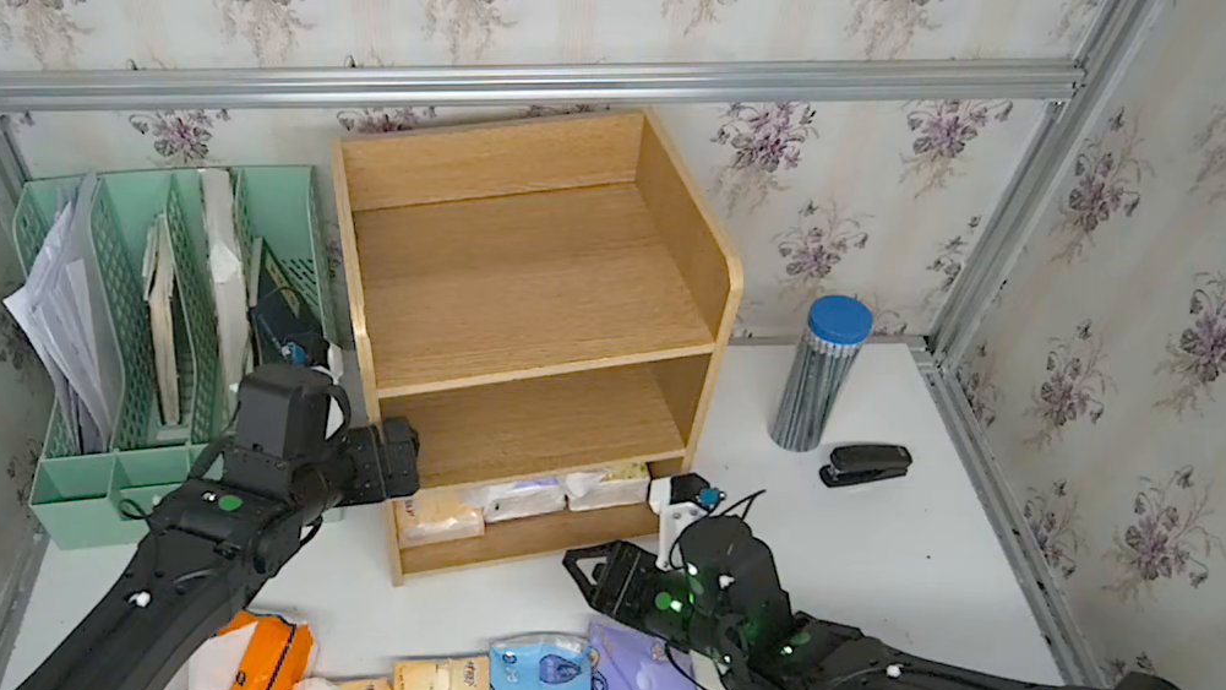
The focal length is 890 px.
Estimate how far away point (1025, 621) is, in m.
0.977
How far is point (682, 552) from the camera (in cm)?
68.8
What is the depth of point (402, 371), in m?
0.767
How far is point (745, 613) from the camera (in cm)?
67.1
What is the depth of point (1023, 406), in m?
1.106
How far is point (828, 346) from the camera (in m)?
0.983
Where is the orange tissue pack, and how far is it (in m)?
(266, 667), 0.857 m
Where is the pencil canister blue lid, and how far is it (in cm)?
(837, 326), 97.4 cm
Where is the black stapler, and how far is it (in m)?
(851, 461), 1.062 m
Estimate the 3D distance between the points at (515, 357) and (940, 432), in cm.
67.6
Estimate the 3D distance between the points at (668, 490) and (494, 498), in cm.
23.6
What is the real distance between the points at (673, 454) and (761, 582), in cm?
25.2
